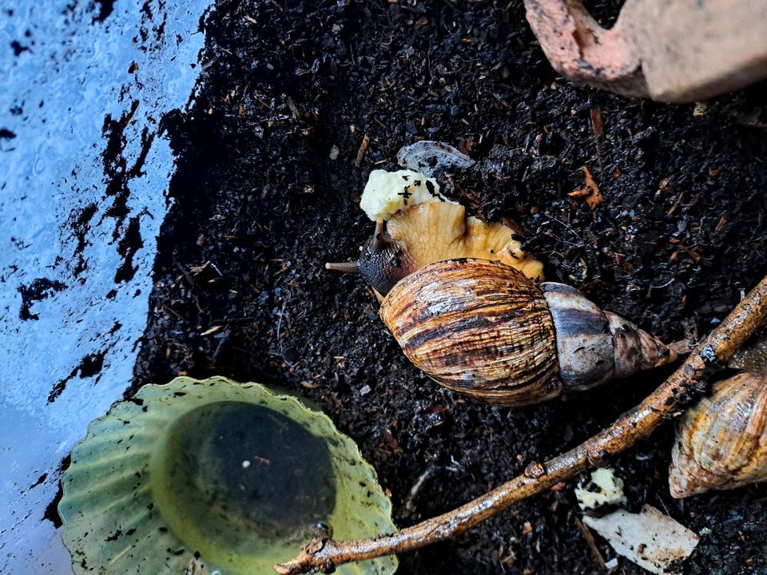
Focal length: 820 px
<question>Looking at this photo, what's the depth of the snail shell at (510, 333), in centimeters? Return JSON.</question>
<answer>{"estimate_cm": 25.7}</answer>
<question>What depth would a depth sensor at the camera report for the white food crumb at (397, 192), in centimeters? Return JSON.</question>
<answer>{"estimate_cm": 28.8}</answer>
<question>Taking depth into account, what's the distance between the surface at (331, 172) and the white food crumb at (397, 192), in centimeters? Return JSON.</question>
<answer>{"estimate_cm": 2.6}</answer>
<question>Tell me: the surface at (748, 402) or the surface at (331, 172), which is nearer the camera? Return JSON.</question>
<answer>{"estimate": "surface at (748, 402)"}</answer>
<question>Between the snail shell at (510, 333) and the surface at (327, 9), how far is it, in centimeters? Return JSON.</question>
<answer>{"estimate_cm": 12.6}</answer>
